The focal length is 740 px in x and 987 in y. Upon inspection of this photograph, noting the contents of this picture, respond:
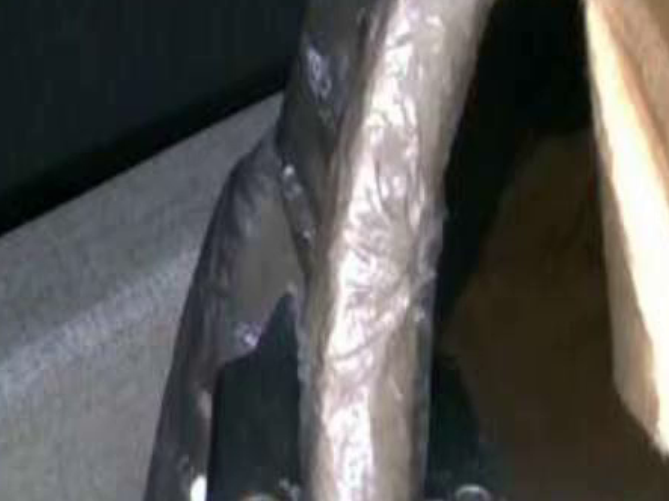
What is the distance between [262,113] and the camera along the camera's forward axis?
0.306 m

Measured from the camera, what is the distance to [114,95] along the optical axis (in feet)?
0.802

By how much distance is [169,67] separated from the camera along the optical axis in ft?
0.839

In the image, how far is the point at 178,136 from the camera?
0.909 feet

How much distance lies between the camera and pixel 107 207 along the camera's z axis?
264 millimetres

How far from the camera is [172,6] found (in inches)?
9.58

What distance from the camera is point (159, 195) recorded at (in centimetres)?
27.0

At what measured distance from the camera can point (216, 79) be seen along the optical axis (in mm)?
275
